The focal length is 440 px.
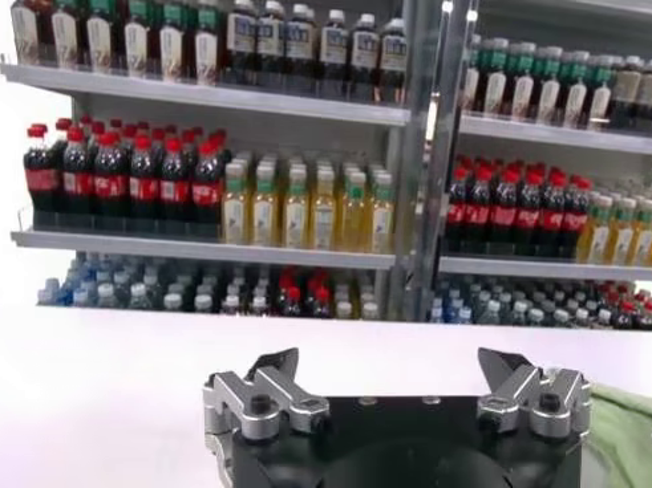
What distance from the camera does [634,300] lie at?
1.252 m

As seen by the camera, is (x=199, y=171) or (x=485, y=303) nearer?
(x=199, y=171)

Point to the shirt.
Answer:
(650, 427)

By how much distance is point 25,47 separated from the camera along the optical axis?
3.251 feet

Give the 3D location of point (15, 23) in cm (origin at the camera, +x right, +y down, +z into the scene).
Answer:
(-64.7, -46.2, 98.0)

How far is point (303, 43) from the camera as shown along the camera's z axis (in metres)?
1.018

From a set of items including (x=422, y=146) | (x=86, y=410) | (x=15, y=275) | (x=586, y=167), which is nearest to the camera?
(x=86, y=410)

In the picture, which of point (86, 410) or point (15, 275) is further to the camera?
point (15, 275)

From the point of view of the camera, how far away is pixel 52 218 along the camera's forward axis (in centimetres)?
107.1

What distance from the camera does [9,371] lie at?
0.432m

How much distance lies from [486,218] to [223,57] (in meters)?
0.759

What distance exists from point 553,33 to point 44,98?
160.3 centimetres

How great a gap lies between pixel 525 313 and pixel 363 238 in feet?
1.772

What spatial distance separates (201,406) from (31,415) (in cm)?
13.3

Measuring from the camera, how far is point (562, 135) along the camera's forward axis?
107.3cm

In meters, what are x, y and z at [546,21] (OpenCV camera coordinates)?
(0.648, -0.654, 1.238)

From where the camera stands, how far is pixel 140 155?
1041 millimetres

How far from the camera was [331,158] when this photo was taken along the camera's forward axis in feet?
4.399
